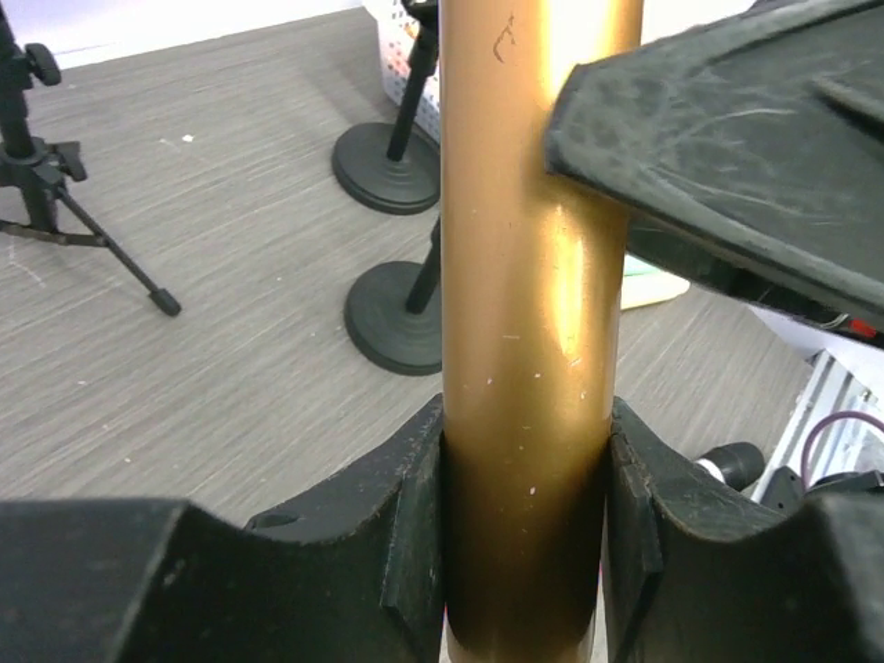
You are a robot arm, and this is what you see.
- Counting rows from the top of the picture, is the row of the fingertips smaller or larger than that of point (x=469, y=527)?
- Smaller.
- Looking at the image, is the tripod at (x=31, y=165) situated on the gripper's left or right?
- Left.
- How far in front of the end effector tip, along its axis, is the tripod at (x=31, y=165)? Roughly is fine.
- 23 cm.
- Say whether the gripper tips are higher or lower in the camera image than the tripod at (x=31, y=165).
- Lower.
